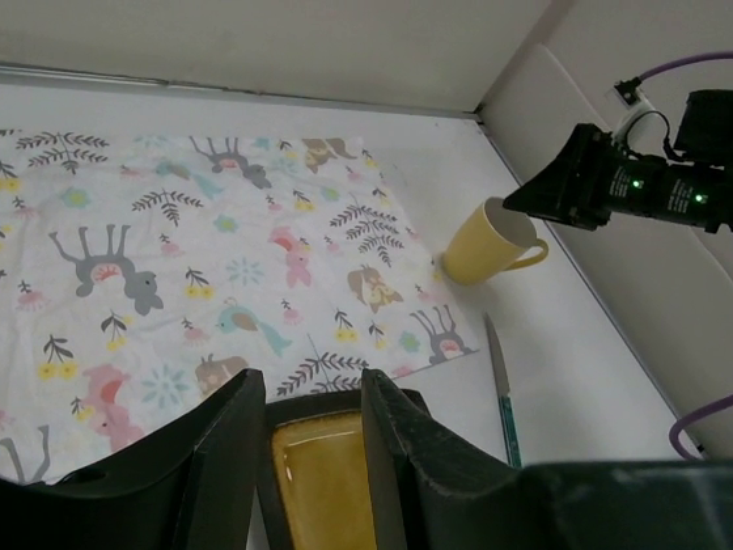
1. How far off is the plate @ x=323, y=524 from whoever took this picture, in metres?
0.412
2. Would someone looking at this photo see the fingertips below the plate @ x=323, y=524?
no
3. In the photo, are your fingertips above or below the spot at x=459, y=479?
above
